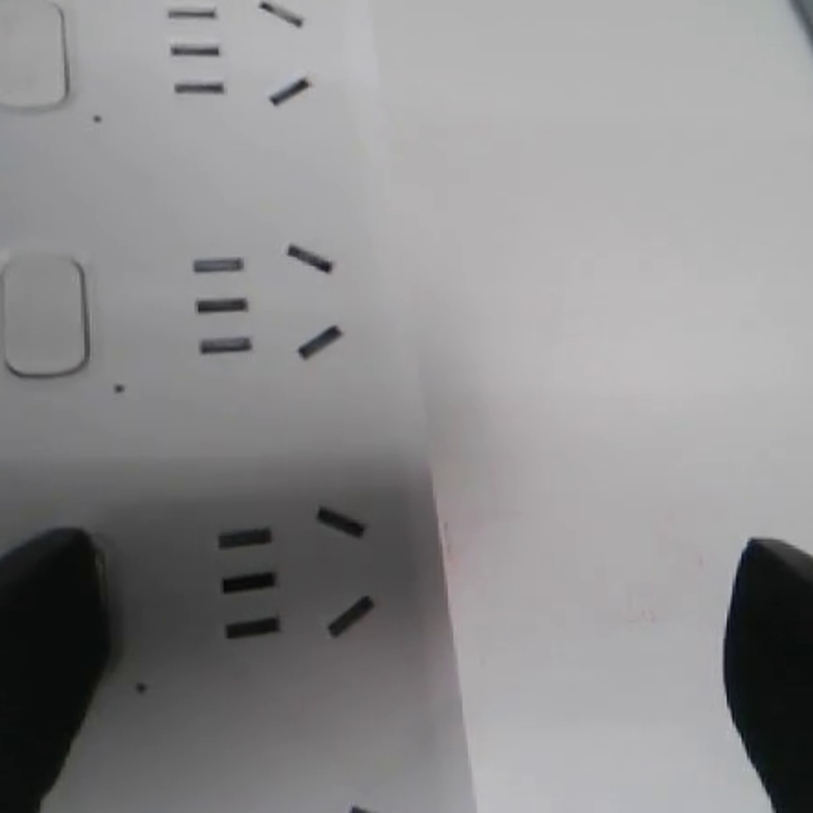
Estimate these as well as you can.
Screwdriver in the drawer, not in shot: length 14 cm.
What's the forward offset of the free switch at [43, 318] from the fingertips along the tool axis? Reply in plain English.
1.8cm in the pointing direction.

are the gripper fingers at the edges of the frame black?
Yes, the fingers at both sides are black.

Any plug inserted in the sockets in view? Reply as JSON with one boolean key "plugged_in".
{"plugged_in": false}

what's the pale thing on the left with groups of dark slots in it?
It's a power strip with several outlets.

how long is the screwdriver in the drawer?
The screwdriver is 14 cm long.

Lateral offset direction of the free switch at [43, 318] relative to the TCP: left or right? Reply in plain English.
Hmm, left.

